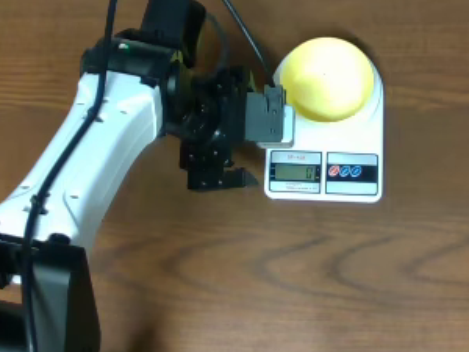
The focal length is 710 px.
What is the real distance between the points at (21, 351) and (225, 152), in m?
0.330
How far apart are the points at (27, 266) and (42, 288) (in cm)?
4.4
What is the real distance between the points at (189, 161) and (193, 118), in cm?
7.3
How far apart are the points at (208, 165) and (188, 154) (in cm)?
3.2
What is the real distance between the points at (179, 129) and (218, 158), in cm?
5.9
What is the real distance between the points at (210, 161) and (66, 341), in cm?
33.0
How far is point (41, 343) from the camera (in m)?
0.449
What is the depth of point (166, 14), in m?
0.671
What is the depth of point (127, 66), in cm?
59.2
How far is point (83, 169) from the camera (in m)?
0.504
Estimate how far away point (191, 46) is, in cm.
69.6
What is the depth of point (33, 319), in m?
0.445
